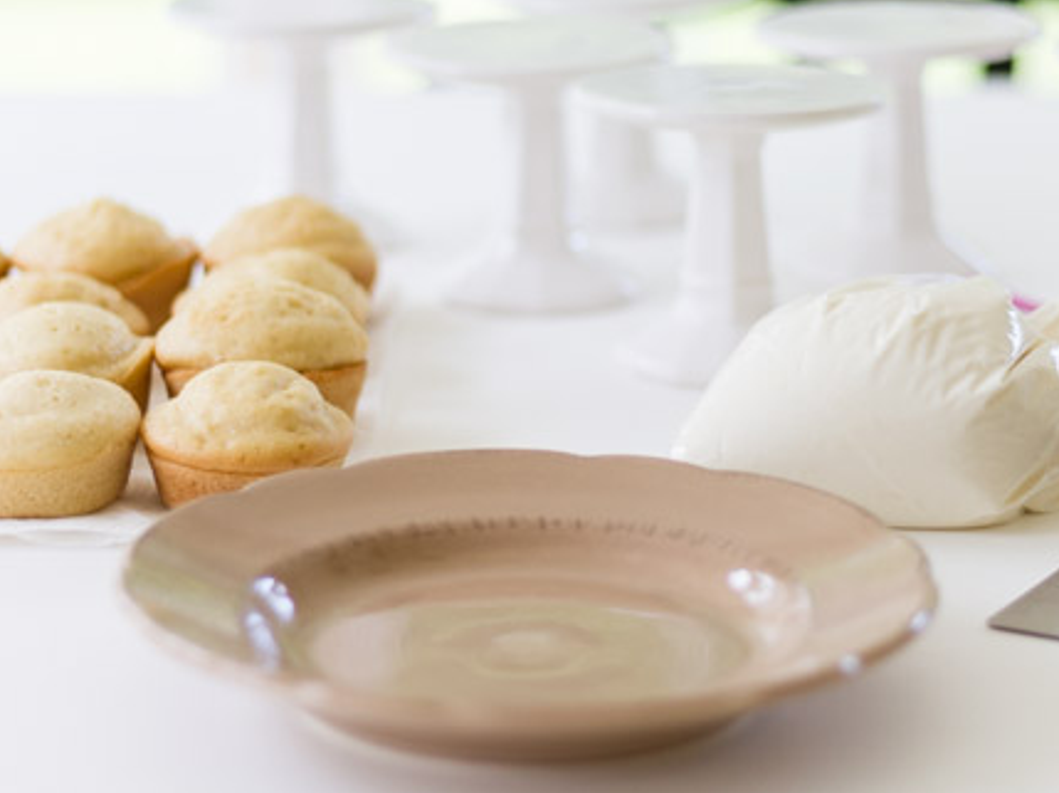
[INFO] the mini muffin @ 35,445 camera range: 44 in
[INFO] distance camera to the beige ceramic plate: 40 in
[INFO] est. distance the beige ceramic plate @ 531,599 to the mini muffin @ 35,445: 8 in
[INFO] depth to the surface at 438,196: 67 in
